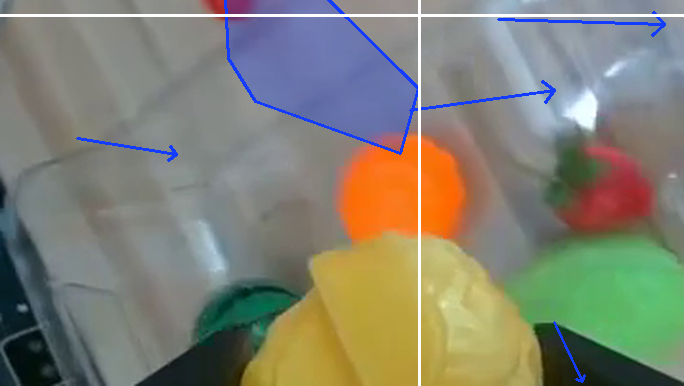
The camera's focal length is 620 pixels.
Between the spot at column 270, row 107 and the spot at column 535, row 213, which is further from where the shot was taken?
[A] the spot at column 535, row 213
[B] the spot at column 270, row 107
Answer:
B
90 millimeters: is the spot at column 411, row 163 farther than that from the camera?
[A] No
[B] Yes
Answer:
B
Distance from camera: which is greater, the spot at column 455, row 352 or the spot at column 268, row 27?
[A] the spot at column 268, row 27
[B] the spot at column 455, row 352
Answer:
A
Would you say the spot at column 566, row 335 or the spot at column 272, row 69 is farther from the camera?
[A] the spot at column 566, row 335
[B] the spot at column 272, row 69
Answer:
B
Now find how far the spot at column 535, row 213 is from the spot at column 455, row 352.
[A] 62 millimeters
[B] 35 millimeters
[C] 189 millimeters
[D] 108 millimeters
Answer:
C
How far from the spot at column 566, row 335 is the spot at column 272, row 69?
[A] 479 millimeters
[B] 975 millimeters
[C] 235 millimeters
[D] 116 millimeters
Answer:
C
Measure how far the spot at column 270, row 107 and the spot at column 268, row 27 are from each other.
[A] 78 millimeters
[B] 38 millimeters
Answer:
B
